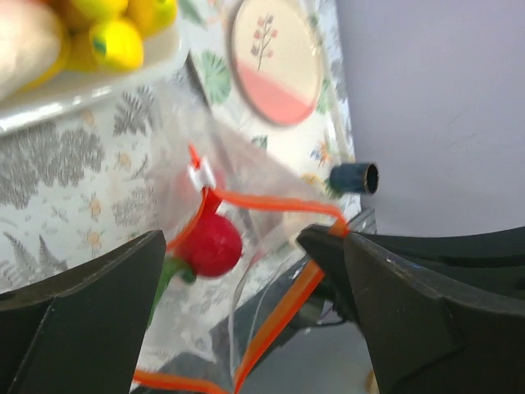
If the goal is to get the yellow fruit @ <152, 16> farther from the photo's vertical midline, should I tap its left or right side?
right
Within the frame, could more equal-width items be lined up side by side to the left of the bag @ <181, 341> than to its right?
no
